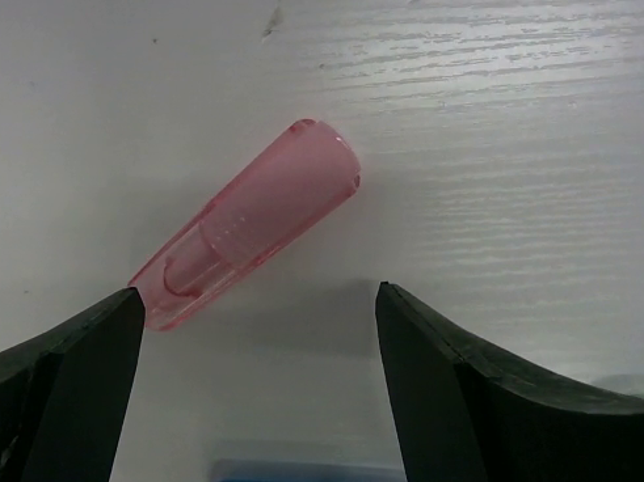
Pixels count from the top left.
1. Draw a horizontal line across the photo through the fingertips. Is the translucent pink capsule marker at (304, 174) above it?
Yes.
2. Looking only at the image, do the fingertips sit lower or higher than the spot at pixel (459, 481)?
Higher.
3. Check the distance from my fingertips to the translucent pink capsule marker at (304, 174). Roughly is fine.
Around 4 cm.
